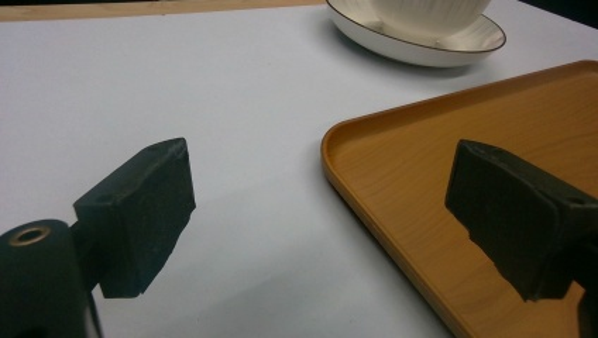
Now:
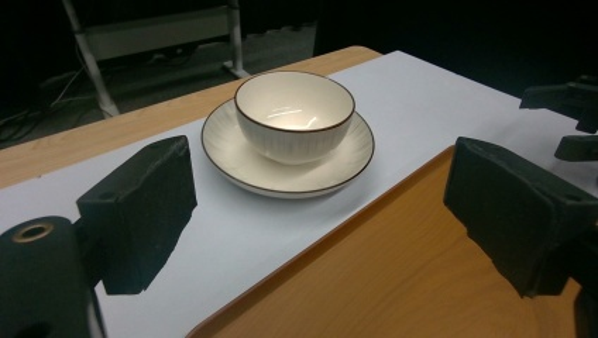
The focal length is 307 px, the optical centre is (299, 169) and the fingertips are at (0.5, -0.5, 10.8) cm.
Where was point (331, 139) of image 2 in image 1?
[475, 5]
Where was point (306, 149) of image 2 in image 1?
[446, 11]
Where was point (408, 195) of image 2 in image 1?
[537, 89]
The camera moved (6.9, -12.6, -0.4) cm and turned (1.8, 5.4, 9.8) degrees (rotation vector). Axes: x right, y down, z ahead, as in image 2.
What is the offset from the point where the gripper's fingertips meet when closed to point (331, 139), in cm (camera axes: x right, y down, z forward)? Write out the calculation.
Match in image 1: (475, 5)
Lens distortion: small
Without the rotation = (475, 5) rotated by (-1.8, -5.4, -9.8) degrees = (409, 0)
Parallax in y = 0 - 139 = -139 px
Pixels from centre = 0 - 169 = -169 px
Depth = (focal length · move down - pixels from centre · move ahead) / parallax = (307 · (-12.6) - (-169) · (-0.4)) / (-139) = (-3868.2 - 67.6) / (-139) = -3935.8 / (-139) = 28.3 cm
Right of the camera = (x - centre x) · depth / focal length = (331 - 299) · 28.3 / 307 = 2.9 cm
Down from the camera = (y - centre y) · depth / focal length = (139 - 169) · 28.3 / 307 = -2.8 cm
From the fingertips = (right, down, depth) - fingertips = (2.9, -2.8, 28.3) - (0.5, -0.5, 10.8) = (2.4, -2.3, 17.5) cm
Between the fingers? no
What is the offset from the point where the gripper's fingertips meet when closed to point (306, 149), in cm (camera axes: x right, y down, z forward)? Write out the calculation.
Match in image 1: (446, 11)
Lens distortion: small
Without the rotation = (446, 11) rotated by (-1.8, -5.4, -9.8) degrees = (384, 9)
Parallax in y = 9 - 149 = -140 px
Pixels from centre = 9 - 169 = -160 px
Depth = (focal length · move down - pixels from centre · move ahead) / parallax = (307 · (-12.6) - (-160) · (-0.4)) / (-140) = (-3868.2 - 64) / (-140) = -3932.2 / (-140) = 28.1 cm
Right of the camera = (x - centre x) · depth / focal length = (306 - 299) · 28.1 / 307 = 0.6 cm
Down from the camera = (y - centre y) · depth / focal length = (149 - 169) · 28.1 / 307 = -1.8 cm
From the fingertips = (right, down, depth) - fingertips = (0.6, -1.8, 28.1) - (0.5, -0.5, 10.8) = (0.1, -1.3, 17.3) cm
Between the fingers? no
